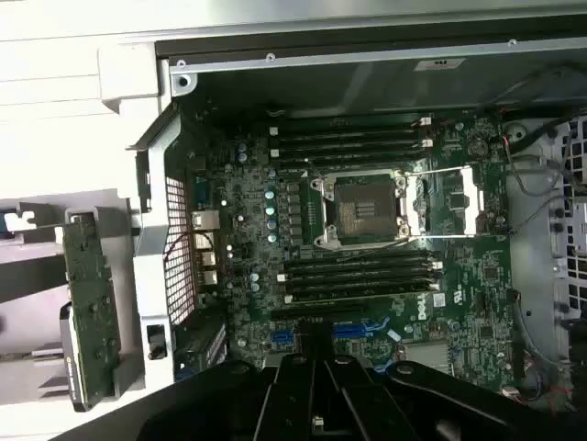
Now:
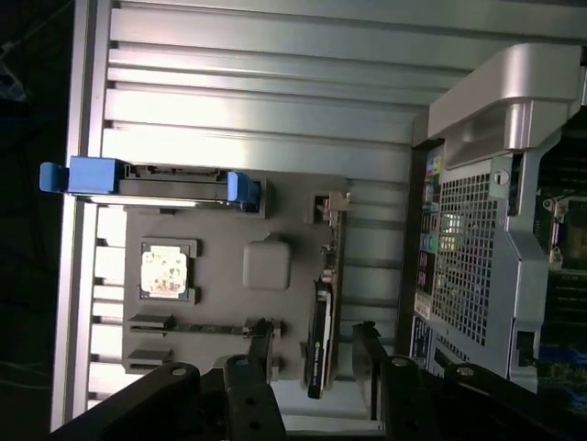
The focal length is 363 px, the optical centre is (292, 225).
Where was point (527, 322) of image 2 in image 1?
[152, 316]
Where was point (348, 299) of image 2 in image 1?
hidden
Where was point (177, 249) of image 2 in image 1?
out of view
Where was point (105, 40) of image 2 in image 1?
out of view
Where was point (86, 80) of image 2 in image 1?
out of view
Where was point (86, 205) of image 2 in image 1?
out of view
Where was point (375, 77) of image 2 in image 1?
hidden
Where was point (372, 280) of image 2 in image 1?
hidden
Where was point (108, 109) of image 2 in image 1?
out of view
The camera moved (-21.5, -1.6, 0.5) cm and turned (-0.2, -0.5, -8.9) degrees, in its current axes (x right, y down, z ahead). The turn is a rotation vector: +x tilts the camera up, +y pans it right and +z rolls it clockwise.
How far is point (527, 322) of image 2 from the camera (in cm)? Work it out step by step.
In image 1: (152, 316)
Lens distortion: small
With the camera's turn undone = (152, 316) rotated by (0.2, 0.5, 8.9) degrees = (143, 292)
Disparity in x = 143 - 527 = -384 px
Pixels from centre = 143 - 292 = -149 px
Depth = (focal length * move right - pixels from centre * move ahead) / disparity = (363 * (-21.5) - (-149) * 0.5) / (-384) = (-7804.5 - (-74.5)) / (-384) = -7730 / (-384) = 20.1 cm
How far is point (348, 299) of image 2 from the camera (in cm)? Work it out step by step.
In image 1: hidden, so can't triangulate
Depth: about 36.9 cm
